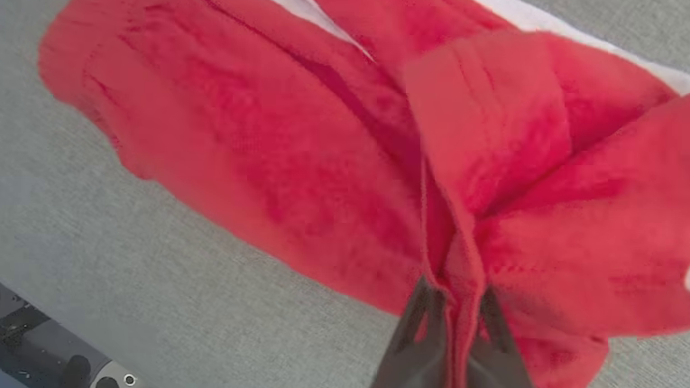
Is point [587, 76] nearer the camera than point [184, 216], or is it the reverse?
point [587, 76]
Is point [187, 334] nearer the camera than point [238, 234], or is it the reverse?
point [238, 234]
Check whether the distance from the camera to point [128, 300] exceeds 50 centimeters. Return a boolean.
false
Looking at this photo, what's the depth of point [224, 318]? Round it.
21 centimeters
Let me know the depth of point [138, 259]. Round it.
22 centimeters
